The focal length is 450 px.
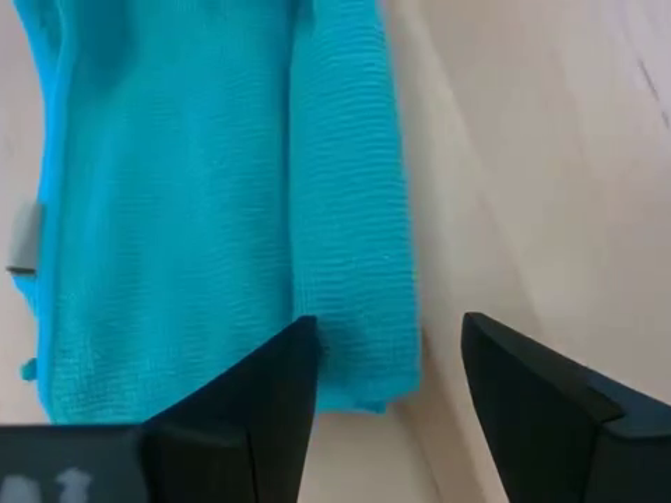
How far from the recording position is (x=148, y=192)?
13.6cm

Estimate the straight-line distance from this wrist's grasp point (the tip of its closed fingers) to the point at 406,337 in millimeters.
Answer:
5

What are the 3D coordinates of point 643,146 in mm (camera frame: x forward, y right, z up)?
(113, 79, 27)

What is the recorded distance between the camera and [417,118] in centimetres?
12.9

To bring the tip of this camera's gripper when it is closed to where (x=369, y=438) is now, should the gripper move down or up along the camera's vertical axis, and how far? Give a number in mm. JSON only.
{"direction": "down", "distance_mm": 30}

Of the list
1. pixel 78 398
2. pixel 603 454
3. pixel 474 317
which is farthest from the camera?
pixel 78 398

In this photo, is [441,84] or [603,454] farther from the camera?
[441,84]

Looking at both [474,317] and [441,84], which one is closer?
[474,317]

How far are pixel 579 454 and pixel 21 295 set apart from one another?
17.2 centimetres

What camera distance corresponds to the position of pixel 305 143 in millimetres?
123

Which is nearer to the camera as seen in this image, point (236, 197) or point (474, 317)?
point (474, 317)

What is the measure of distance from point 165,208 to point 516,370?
0.105m

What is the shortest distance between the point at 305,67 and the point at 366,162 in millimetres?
36

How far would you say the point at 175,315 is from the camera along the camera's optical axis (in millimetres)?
126

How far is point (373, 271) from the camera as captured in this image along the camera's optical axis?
0.363 feet

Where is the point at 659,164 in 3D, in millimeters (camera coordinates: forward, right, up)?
(112, 82, 22)

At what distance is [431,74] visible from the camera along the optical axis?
0.129m

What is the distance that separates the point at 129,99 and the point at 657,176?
0.152 meters

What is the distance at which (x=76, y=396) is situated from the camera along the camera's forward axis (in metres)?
0.123

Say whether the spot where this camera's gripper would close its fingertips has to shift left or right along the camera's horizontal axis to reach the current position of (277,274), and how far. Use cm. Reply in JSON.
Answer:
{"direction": "left", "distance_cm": 2.8}

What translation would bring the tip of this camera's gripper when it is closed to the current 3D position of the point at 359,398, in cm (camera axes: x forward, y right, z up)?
(0.2, -0.6, -1.6)

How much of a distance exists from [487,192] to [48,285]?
0.417ft

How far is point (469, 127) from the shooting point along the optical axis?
12.5 cm

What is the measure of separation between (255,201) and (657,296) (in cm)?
10.6

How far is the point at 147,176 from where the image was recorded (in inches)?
5.39

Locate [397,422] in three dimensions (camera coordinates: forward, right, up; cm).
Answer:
(12.0, 1.7, -4.6)

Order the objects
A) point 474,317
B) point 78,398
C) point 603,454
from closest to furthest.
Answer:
point 603,454 < point 474,317 < point 78,398
